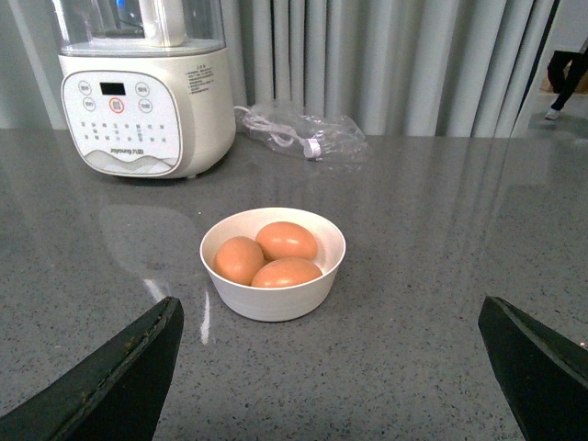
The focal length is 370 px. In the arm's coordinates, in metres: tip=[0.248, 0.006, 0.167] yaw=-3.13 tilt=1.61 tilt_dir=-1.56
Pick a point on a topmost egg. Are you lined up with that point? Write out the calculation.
Topmost egg: pixel (282, 239)
Spot straight below the gripper: below the picture
Offset right in the picture ≈ -0.022 m
Offset up in the picture ≈ 0.201 m
Picture right, in the arm's axes = (cos(yaw), sin(yaw)) = (cos(-3.13), sin(-3.13)) = (-1.000, -0.012)
Picture up, in the arm's axes = (-sin(yaw), cos(yaw)) = (0.012, -1.000)
Move = offset right × picture right + offset up × picture up = -0.022 × (-1.000, -0.012) + 0.201 × (0.012, -1.000) = (0.024, -0.201) m
New position = tip + move = (0.248, 0.006) + (0.024, -0.201) = (0.272, -0.195) m
Distance to move = √(0.024² + (-0.201)²) = 0.202 m
Lined up (within 0.02 m)? 0.202 ≥ 0.02, so no
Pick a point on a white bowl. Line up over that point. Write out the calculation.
White bowl: pixel (258, 303)
Spot straight below the gripper: below the picture
Offset right in the picture ≈ -0.037 m
Offset up in the picture ≈ 0.130 m
Picture right, in the arm's axes = (cos(yaw), sin(yaw)) = (cos(-3.13), sin(-3.13)) = (-1.000, -0.012)
Picture up, in the arm's axes = (-sin(yaw), cos(yaw)) = (0.012, -1.000)
Move = offset right × picture right + offset up × picture up = -0.037 × (-1.000, -0.012) + 0.130 × (0.012, -1.000) = (0.039, -0.130) m
New position = tip + move = (0.248, 0.006) + (0.039, -0.130) = (0.287, -0.124) m
Distance to move = √(0.039² + (-0.130)²) = 0.136 m
Already lined up (within 0.02 m)? 0.136 ≥ 0.02, so no
